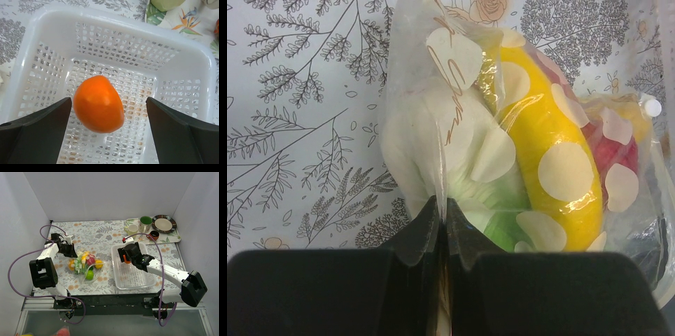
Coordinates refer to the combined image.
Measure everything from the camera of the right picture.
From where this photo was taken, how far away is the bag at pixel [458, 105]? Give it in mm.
About 136 mm.
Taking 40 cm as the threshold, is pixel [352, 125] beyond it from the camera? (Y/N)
N.
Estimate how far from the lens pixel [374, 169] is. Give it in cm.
It's roughly 20 cm from the lens.
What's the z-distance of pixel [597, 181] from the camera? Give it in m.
0.14 m.
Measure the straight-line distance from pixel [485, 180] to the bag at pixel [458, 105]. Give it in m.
I'd say 0.04 m.
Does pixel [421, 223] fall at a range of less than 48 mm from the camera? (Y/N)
N.
